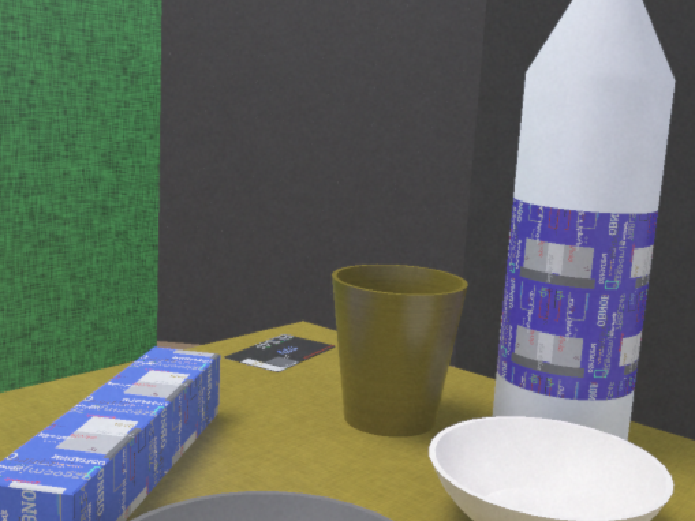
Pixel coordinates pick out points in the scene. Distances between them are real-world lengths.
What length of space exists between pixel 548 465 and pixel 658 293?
0.436 m

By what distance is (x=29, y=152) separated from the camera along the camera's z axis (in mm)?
824

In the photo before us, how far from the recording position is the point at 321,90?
9.252ft

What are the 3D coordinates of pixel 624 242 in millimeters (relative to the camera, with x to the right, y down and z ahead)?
(163, -11, 501)

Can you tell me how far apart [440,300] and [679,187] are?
426 mm

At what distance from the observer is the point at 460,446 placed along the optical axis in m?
0.476

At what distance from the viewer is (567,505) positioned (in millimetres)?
460

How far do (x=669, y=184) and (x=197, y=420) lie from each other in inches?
21.57

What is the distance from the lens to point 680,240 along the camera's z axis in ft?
2.766

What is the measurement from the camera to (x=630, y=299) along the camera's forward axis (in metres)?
0.512

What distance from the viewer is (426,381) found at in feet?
1.773

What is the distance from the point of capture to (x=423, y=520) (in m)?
0.444

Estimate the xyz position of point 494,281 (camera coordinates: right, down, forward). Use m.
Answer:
(0.171, 0.025, 0.990)

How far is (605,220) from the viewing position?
1.626 feet

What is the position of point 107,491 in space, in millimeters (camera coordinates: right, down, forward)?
(-112, 108, 400)
